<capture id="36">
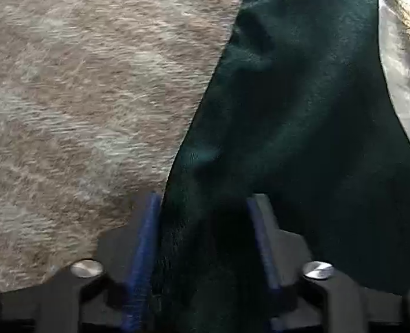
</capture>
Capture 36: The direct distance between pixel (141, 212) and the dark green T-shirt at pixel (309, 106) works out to 3.7 in.
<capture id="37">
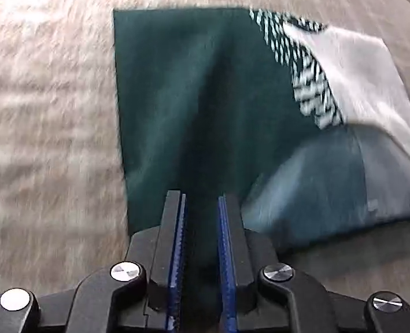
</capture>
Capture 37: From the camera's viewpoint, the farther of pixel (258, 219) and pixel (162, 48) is pixel (162, 48).
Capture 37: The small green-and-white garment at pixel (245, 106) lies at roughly 9.6 in from the camera.
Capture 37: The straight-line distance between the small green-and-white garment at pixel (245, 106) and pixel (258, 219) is 3.1 in.
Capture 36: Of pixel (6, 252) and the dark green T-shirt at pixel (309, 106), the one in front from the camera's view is pixel (6, 252).
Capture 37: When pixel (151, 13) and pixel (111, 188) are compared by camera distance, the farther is pixel (151, 13).
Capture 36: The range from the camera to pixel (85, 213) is 5.1 in.
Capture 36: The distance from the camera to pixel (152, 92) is 6.0 in.
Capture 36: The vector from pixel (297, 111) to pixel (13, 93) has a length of 5.0 in.
